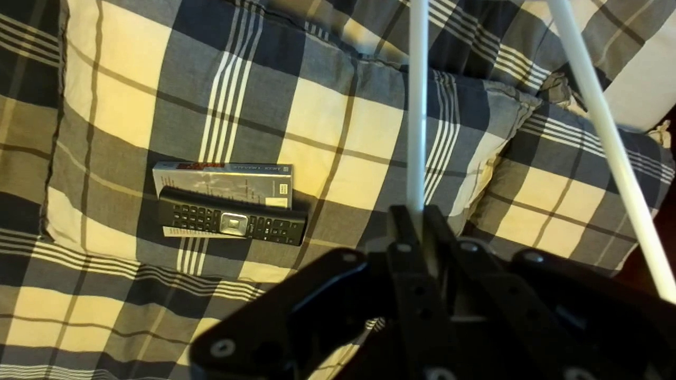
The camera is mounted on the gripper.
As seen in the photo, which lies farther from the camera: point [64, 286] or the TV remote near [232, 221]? point [64, 286]
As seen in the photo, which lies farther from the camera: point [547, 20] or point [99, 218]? point [547, 20]
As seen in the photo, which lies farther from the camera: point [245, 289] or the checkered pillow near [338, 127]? point [245, 289]
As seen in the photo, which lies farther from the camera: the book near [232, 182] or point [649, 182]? point [649, 182]
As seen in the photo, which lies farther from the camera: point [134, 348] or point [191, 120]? point [134, 348]
